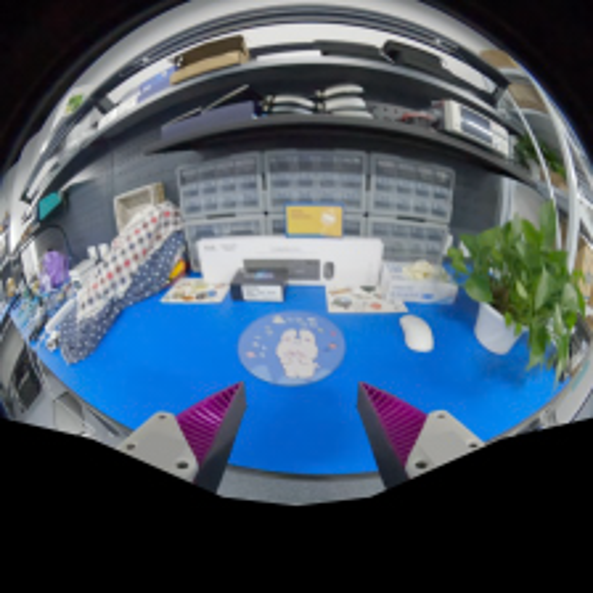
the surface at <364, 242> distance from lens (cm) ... 59
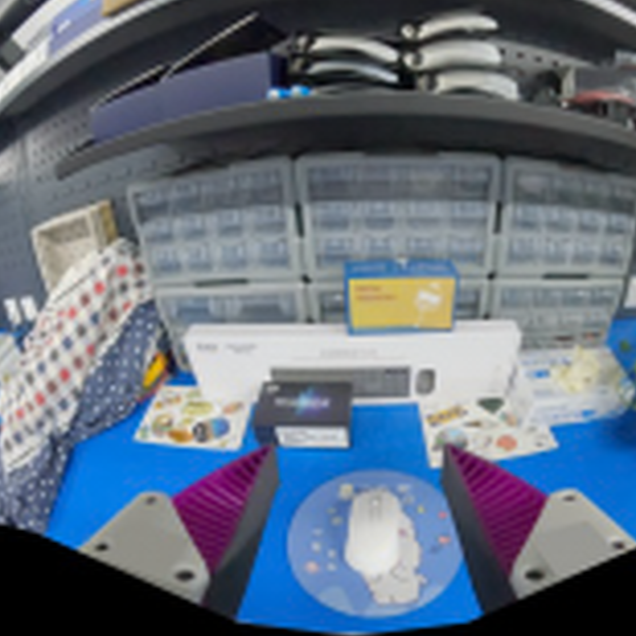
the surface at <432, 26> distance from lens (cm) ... 31
